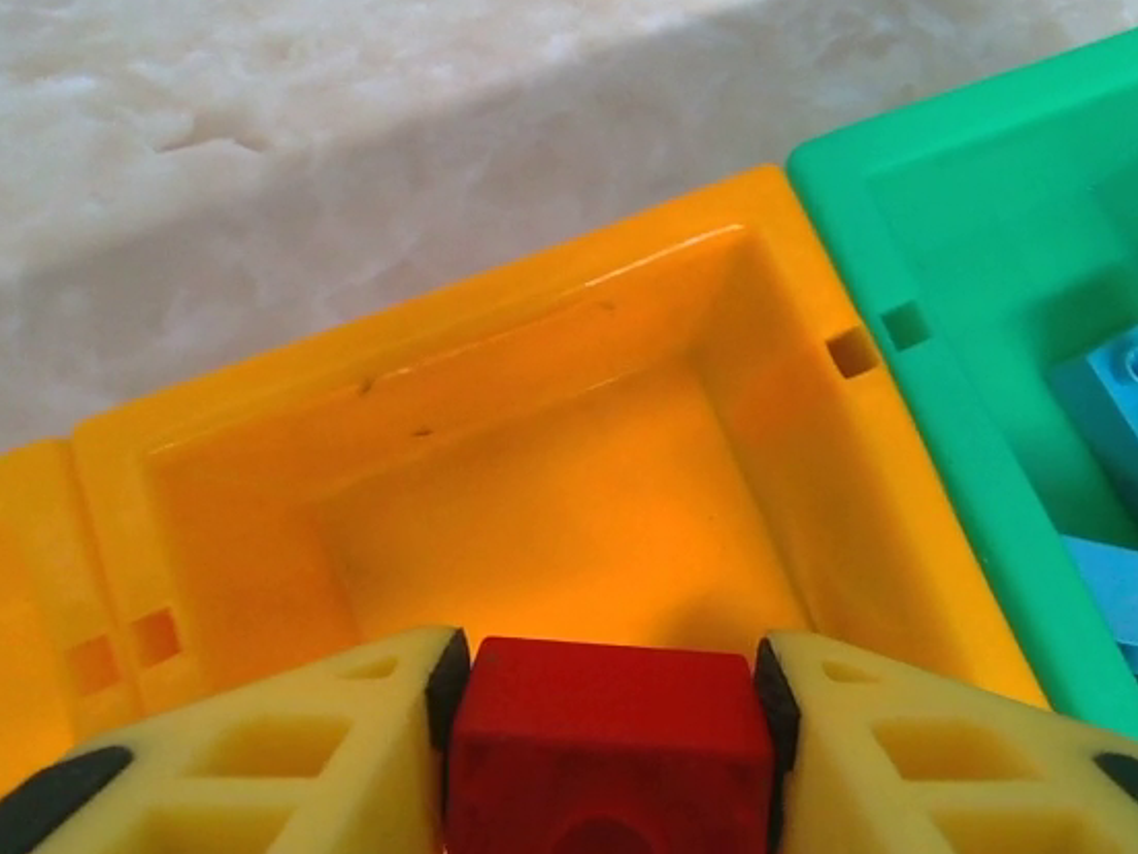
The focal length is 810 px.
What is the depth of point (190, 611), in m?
0.117
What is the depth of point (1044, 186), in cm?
18.8
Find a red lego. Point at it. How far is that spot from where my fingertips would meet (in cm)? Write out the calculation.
Where the fingertips would meet: at (611, 668), depth ≈ 9.4 cm
Red lego: at (592, 751), depth ≈ 7.3 cm
Forward = object depth - fingertip depth = 7.3 - 9.4 = -2.1 cm
Right of the fingertips ≈ -0.2 cm
Down from the fingertips ≈ 0.0 cm
Total distance = sqrt(forward^2 + right^2 + down^2) = sqrt((-2.1)^2 + (-0.2)^2 + 0.0^2) = 2.1 cm
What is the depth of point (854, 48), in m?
0.229
